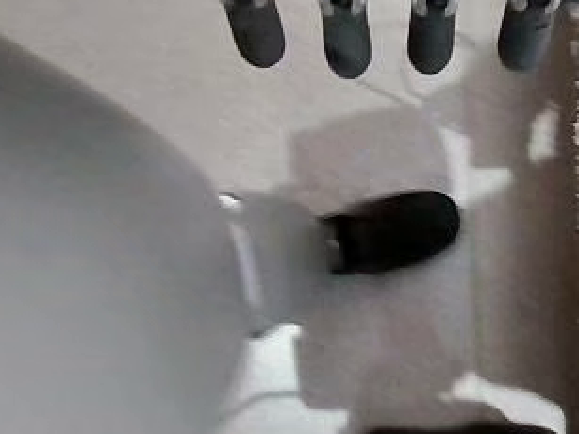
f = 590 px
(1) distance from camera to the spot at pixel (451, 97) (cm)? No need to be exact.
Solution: About 57 cm.
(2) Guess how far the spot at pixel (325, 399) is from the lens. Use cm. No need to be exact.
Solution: About 60 cm.
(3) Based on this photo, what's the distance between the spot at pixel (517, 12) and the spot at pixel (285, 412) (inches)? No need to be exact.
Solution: About 21 in.
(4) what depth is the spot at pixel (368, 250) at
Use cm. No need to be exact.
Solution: About 56 cm.
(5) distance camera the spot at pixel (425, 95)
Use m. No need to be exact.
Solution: About 0.58 m.
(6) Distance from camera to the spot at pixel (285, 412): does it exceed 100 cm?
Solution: No.
